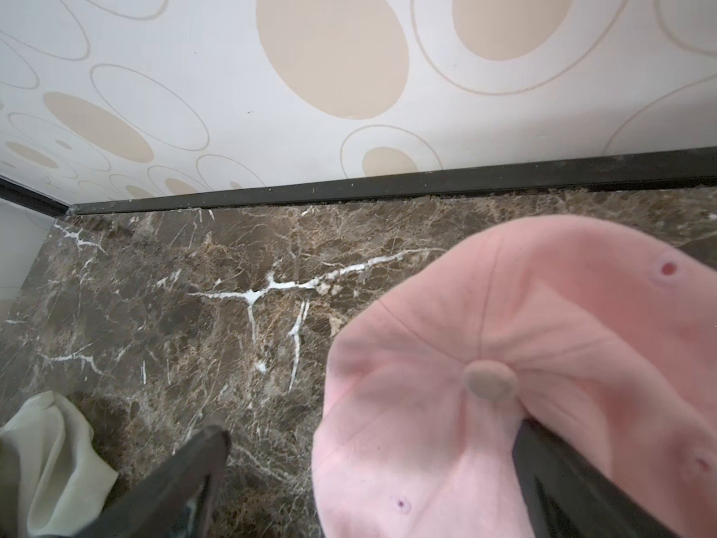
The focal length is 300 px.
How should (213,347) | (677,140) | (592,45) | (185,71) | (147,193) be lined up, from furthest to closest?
1. (147,193)
2. (213,347)
3. (185,71)
4. (677,140)
5. (592,45)

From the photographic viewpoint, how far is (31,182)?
0.604 m

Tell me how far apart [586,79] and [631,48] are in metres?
0.023

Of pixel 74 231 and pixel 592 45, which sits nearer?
pixel 592 45

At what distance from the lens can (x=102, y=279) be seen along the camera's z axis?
0.463 metres

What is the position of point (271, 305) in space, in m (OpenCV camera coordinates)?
(-0.082, 0.033, 0.291)

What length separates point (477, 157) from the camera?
251mm

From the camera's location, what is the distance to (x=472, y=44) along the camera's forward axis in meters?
0.174

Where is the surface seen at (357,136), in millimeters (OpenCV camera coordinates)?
(0, -112, 271)

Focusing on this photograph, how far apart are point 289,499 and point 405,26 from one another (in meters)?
0.305

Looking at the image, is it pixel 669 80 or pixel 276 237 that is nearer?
pixel 669 80

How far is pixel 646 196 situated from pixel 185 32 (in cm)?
32.7

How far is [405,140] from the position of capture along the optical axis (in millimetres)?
258

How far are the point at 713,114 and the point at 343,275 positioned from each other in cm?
26.1

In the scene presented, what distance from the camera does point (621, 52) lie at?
155mm

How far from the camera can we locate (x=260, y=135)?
1.016 feet

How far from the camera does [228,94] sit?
269 mm
